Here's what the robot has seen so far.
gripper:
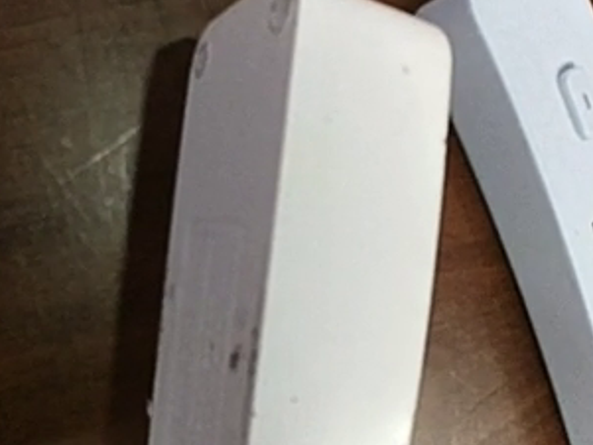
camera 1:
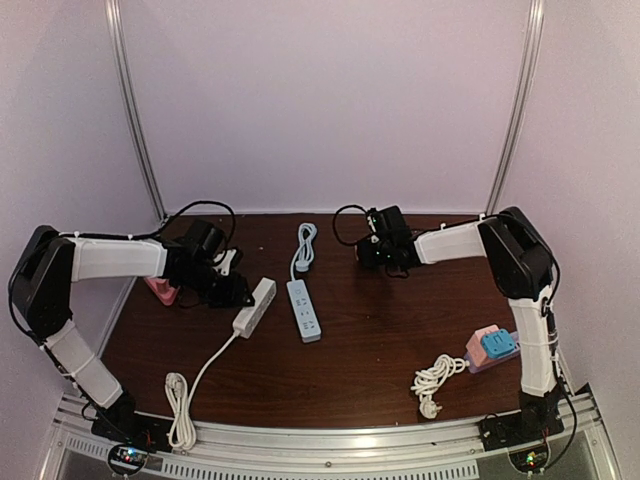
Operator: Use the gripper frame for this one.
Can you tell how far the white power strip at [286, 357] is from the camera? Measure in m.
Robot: 0.094m
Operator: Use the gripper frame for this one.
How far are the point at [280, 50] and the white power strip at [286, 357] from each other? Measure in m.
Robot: 0.046m
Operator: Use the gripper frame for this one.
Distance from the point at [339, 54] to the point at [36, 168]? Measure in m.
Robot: 0.066m
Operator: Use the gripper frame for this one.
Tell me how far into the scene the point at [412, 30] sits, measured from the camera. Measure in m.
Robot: 0.105m
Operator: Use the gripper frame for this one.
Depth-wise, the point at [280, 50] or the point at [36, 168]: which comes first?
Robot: The point at [280, 50]
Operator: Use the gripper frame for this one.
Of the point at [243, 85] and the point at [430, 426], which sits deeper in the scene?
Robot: The point at [430, 426]
